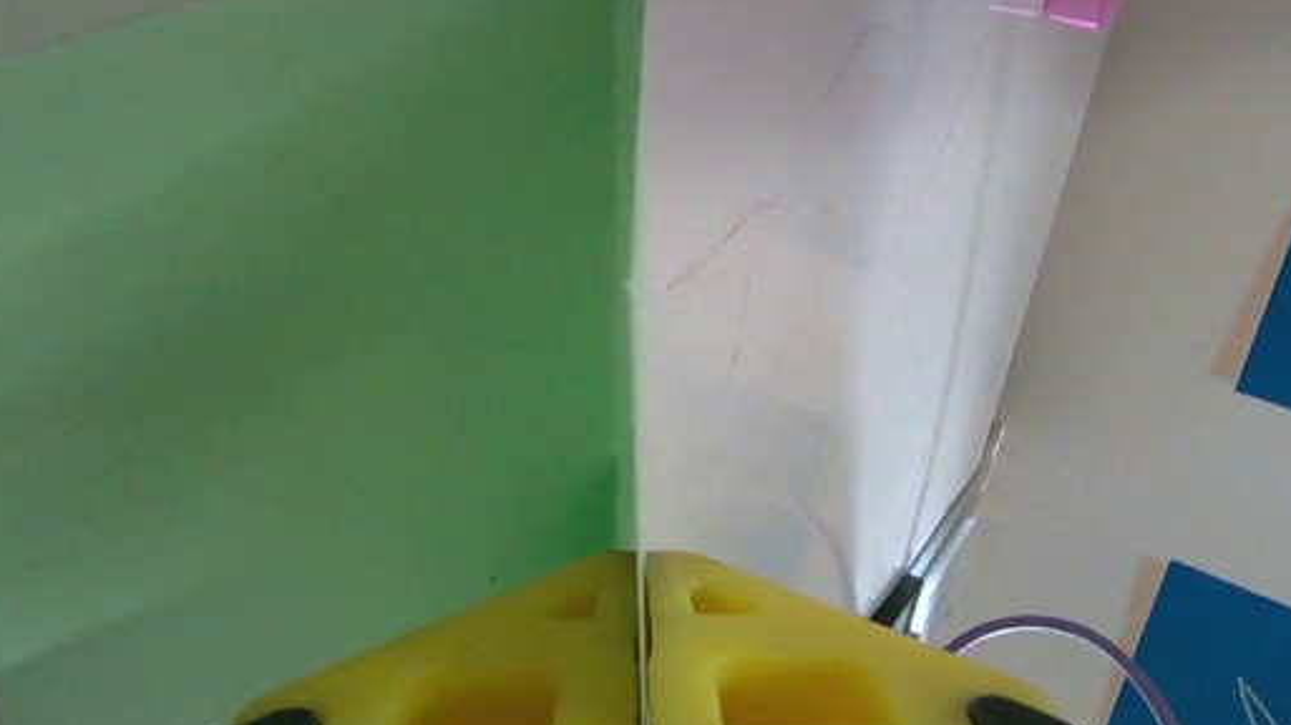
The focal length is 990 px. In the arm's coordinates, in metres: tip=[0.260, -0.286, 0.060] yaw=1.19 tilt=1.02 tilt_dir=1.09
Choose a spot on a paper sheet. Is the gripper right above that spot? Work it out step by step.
Paper sheet: pixel (275, 310)
Spot straight below the gripper: (322, 440)
Gap right in the picture ≈ -0.002 m
Gap up in the picture ≈ 0.019 m
Picture right, in the arm's axes = (cos(yaw), sin(yaw)) = (cos(1.19), sin(1.19)) = (0.372, 0.928)
Picture up, in the arm's axes = (-sin(yaw), cos(yaw)) = (-0.928, 0.372)
Move = gap right · picture right + gap up · picture up = -0.002 · (0.372, 0.928) + 0.019 · (-0.928, 0.372) = (-0.018, 0.005) m
Target = tip + move = (0.260, -0.286) + (-0.018, 0.005) = (0.242, -0.281) m
Distance to move = √((-0.018)² + 0.005²) = 0.019 m
Lined up (within 0.02 m)? 0.019 < 0.02, so yes
